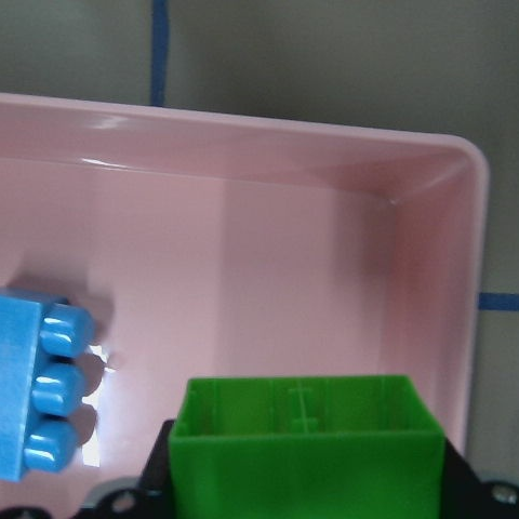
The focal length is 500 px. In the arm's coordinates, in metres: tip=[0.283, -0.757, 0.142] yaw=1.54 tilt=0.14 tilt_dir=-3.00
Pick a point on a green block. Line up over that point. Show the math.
Green block: pixel (307, 449)
Where the gripper would land: (297, 443)
Offset right in the image ≈ 0.001 m
Offset up in the image ≈ 0.012 m
Image right, in the arm's axes = (cos(yaw), sin(yaw)) = (cos(1.54), sin(1.54)) = (0.031, 1.000)
Image up, in the arm's axes = (-sin(yaw), cos(yaw)) = (-1.000, 0.031)
Move = offset right × image right + offset up × image up = 0.001 × (0.031, 1.000) + 0.012 × (-1.000, 0.031) = (-0.012, 0.001) m
Target = tip + move = (0.283, -0.757) + (-0.012, 0.001) = (0.271, -0.756) m
Distance to move = √((-0.012)² + 0.001²) = 0.012 m
Already lined up (within 0.02 m)? 0.012 < 0.02, so yes
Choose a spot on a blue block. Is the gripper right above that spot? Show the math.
Blue block: pixel (25, 400)
Where the gripper would land: (297, 443)
Offset right in the image ≈ -0.140 m
Offset up in the image ≈ -0.009 m (as if seen from straight overhead; perspective puts the point's pixel above the landing spot)
Image right, in the arm's axes = (cos(yaw), sin(yaw)) = (cos(1.54), sin(1.54)) = (0.031, 1.000)
Image up, in the arm's axes = (-sin(yaw), cos(yaw)) = (-1.000, 0.031)
Move = offset right × image right + offset up × image up = -0.140 × (0.031, 1.000) + (-0.009) × (-1.000, 0.031) = (0.005, -0.140) m
Target = tip + move = (0.283, -0.757) + (0.005, -0.140) = (0.288, -0.897) m
Distance to move = √(0.005² + (-0.140)²) = 0.140 m
Lined up (within 0.02 m)? 0.140 ≥ 0.02, so no
